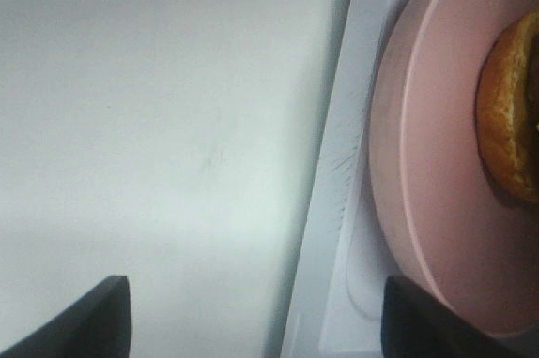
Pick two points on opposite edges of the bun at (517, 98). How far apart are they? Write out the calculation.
True size ≈ 9.7 cm
Edges: (516, 196), (518, 20)
Apparent size = √((518 - 516)² + (196 - 20)²) = 176 px
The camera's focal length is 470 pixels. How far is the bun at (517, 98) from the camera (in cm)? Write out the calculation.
Depth = focal length · true size / apparent size = 470 · 9.7 / 176 = 25.9 cm
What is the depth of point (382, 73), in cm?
21.5
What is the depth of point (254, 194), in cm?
25.6
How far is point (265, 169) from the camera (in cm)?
25.7
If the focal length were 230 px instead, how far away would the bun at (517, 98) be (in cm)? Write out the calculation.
Depth = focal length · true size / apparent size = 230 · 9.7 / 176 = 12.7 cm
